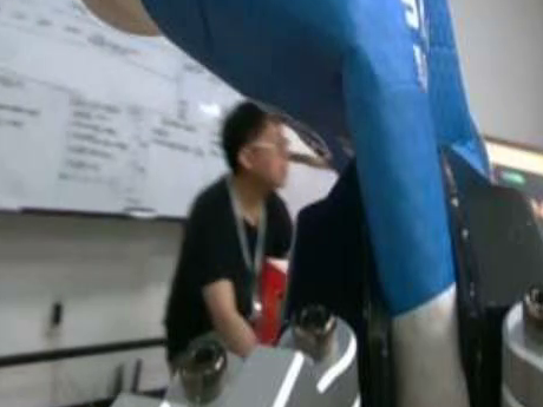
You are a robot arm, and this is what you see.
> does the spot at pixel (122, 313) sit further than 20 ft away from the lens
No
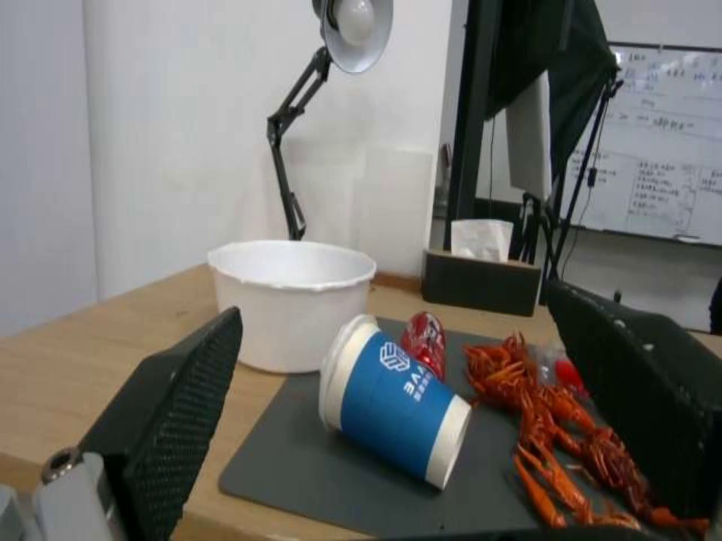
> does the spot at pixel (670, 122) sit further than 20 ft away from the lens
No
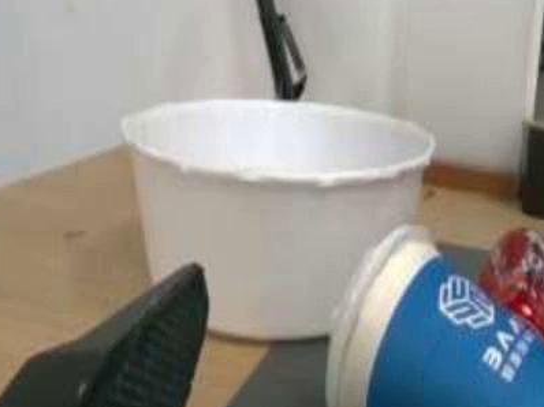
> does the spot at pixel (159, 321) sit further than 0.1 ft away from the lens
Yes
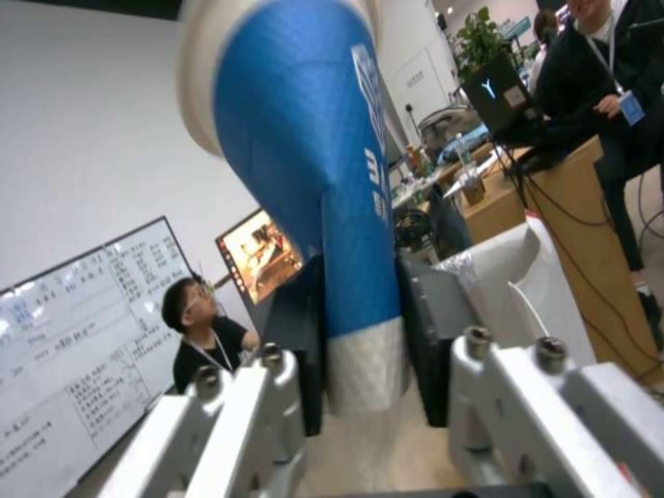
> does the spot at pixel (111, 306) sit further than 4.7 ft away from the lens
Yes
